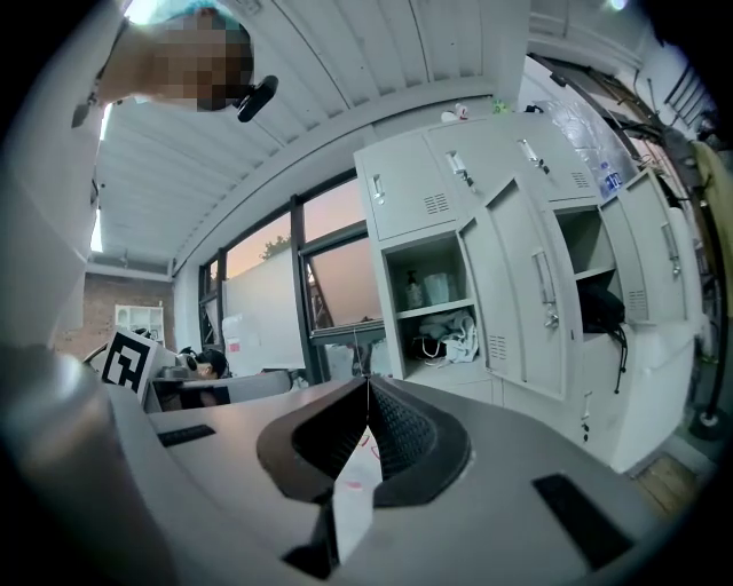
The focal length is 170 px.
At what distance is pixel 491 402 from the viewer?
0.39 metres

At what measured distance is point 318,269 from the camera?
1.58 m

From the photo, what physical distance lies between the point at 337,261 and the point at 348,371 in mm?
1003

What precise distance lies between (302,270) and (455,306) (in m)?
1.36

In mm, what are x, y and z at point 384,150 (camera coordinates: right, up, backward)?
(67, 561, -574)

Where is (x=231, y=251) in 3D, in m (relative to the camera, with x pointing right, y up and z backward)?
(-2.067, 0.622, -2.218)

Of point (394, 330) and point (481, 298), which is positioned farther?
point (394, 330)

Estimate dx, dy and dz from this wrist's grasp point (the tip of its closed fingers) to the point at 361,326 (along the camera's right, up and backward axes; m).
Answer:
(-0.039, -0.215, -1.204)

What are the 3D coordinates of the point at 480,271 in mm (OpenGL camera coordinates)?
(299, 53, -411)

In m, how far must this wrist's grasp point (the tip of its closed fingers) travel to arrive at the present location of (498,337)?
0.43

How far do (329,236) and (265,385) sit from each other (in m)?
1.46

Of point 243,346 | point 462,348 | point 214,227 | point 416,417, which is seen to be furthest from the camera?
point 214,227

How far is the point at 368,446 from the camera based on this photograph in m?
0.70

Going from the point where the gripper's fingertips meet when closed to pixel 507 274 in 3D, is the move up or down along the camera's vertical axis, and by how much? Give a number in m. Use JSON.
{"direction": "up", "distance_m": 0.091}

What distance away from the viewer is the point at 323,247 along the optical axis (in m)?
1.52

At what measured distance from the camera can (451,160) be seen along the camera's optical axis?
478 millimetres

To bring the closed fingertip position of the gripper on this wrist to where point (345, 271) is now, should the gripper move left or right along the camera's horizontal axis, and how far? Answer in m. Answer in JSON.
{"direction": "left", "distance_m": 0.185}

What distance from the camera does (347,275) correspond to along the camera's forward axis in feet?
4.87

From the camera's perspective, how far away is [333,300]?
1.53 m

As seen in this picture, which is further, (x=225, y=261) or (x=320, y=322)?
(x=225, y=261)

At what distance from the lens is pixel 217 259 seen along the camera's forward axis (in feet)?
7.67

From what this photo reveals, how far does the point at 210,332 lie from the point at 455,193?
3.74m

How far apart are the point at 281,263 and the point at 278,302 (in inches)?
16.14

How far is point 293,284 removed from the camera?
5.260 ft

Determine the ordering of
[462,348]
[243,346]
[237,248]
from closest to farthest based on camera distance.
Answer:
[462,348] < [243,346] < [237,248]

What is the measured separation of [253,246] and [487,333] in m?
2.50

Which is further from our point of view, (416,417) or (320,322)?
(320,322)
